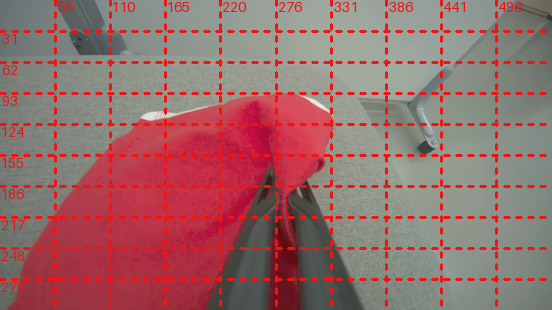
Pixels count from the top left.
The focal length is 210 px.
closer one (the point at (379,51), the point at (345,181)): The point at (345,181)
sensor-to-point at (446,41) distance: 50.6 centimeters
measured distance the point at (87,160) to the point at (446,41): 72.3 centimeters
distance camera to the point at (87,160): 16.4 centimeters
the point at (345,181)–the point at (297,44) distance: 41.2 centimeters
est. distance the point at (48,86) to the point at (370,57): 61.7 centimeters
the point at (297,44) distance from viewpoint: 50.5 centimeters
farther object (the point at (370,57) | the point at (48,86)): The point at (370,57)
